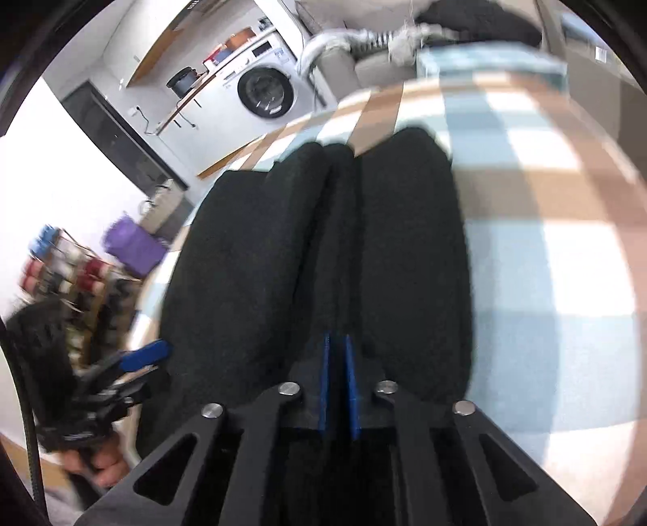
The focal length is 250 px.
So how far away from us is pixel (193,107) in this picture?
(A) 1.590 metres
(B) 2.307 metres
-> (A)
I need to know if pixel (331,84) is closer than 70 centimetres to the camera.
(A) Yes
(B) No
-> (B)
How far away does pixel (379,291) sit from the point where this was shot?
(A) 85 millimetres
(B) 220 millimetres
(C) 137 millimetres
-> (C)
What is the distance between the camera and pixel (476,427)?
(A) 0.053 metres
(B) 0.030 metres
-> (A)
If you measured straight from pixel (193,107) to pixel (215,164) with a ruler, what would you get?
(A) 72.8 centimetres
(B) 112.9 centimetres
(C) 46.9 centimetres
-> (A)
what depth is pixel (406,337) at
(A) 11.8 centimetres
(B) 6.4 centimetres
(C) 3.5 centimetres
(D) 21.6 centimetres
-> (A)
